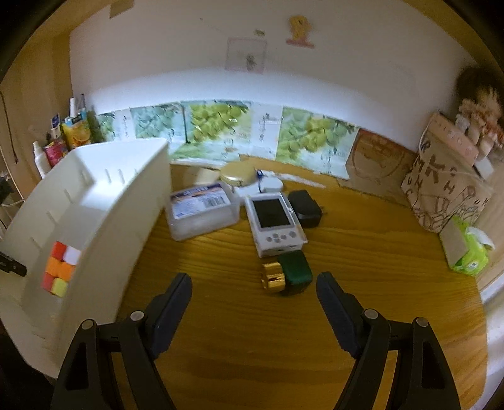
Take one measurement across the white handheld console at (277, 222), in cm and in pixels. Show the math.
Real size ≈ 5.8 cm
Opposite edges: (251, 229), (296, 217)
Size in the image = sqrt((296 - 251)^2 + (229 - 217)^2) = 47 px
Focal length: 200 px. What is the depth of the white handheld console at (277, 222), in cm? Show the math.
Depth = focal length * real size / size in the image = 200 * 5.8 / 47 = 24.7 cm
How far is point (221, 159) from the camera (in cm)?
35.8
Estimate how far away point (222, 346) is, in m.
0.154
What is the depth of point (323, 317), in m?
0.178
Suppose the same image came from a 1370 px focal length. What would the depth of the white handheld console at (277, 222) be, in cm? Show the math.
Depth = focal length * real size / size in the image = 1370 * 5.8 / 47 = 169.1 cm
